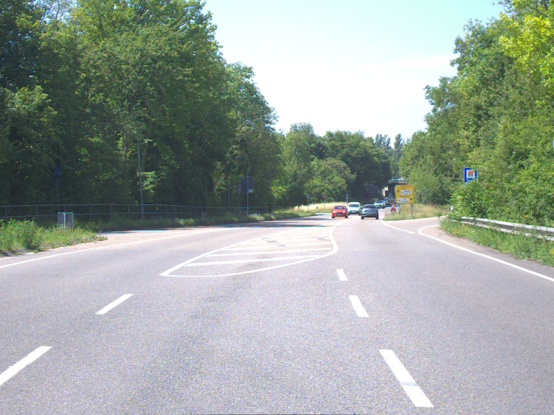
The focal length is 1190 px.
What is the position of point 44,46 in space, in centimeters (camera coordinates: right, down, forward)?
(-1166, -804, 5942)

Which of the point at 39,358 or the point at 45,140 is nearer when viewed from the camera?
the point at 39,358

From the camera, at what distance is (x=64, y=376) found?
31.3 feet

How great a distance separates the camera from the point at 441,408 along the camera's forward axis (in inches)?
326

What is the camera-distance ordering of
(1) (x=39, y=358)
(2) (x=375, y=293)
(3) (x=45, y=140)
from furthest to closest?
(3) (x=45, y=140), (2) (x=375, y=293), (1) (x=39, y=358)

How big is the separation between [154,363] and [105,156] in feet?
179

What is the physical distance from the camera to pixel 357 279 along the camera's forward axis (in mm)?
20434

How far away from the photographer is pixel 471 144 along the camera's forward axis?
206 feet

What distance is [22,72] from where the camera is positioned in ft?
193

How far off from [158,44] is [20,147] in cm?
1708

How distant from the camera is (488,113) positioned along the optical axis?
185 ft

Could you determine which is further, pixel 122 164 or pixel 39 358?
pixel 122 164

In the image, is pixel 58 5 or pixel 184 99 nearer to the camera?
pixel 58 5

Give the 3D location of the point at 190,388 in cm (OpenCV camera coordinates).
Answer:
(-65, 136, 897)

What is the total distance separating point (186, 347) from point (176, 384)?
2.13 meters

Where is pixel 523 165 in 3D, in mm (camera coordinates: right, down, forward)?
(8037, -1377, 38700)

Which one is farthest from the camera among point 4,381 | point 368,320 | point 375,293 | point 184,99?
point 184,99

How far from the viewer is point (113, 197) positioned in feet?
217

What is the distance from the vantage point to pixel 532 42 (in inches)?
1567

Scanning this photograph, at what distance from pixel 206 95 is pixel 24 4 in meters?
16.6

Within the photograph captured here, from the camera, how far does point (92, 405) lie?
8.23 m

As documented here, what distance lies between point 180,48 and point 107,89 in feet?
15.6

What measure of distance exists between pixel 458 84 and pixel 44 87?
2062 centimetres
